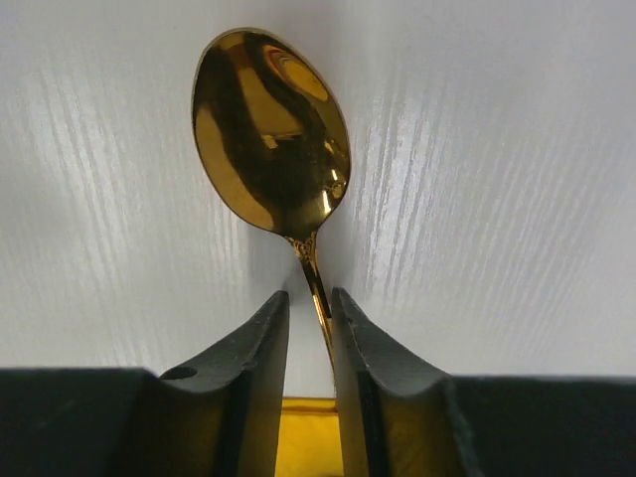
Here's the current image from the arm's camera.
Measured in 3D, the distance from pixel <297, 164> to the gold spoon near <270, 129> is 13 millimeters.
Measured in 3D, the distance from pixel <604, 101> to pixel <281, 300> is 119 millimeters.
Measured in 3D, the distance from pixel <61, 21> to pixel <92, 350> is 120 millimeters.
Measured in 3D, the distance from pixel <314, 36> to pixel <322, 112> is 21 millimeters.
